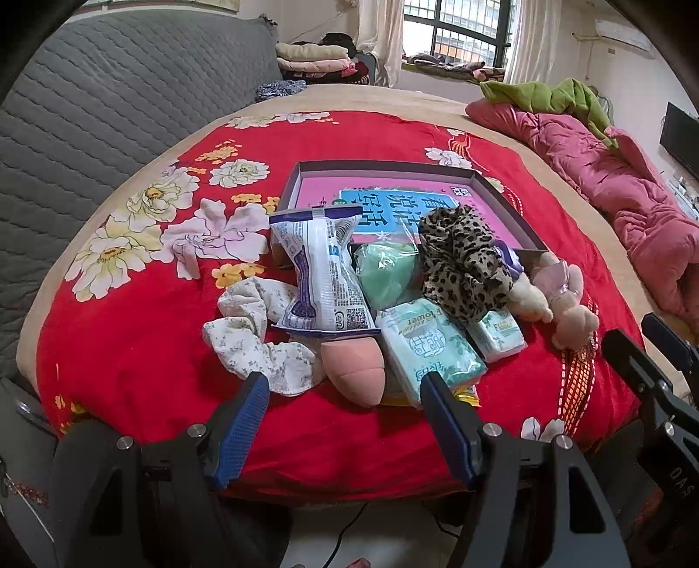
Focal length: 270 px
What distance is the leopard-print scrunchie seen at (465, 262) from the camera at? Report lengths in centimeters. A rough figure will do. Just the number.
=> 17
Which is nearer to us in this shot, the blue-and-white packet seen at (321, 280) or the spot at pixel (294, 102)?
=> blue-and-white packet seen at (321, 280)
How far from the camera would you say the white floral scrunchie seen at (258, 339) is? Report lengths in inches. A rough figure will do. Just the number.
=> 7
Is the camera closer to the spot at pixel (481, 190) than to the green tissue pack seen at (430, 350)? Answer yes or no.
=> No
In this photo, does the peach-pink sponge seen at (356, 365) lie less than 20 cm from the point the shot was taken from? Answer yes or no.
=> Yes
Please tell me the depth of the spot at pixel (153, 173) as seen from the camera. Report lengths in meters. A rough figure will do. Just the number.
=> 0.42
